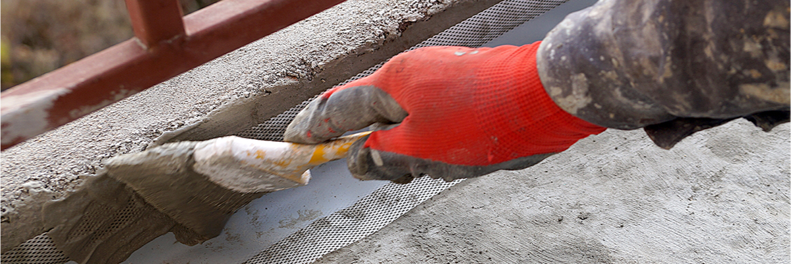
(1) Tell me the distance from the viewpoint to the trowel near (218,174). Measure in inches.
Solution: About 16.7 inches.
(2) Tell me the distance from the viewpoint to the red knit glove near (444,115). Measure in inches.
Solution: About 12.8 inches.
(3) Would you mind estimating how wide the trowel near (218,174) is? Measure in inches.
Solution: About 2.7 inches.
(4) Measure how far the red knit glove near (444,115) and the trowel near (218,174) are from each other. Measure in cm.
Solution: About 18.6 centimeters.
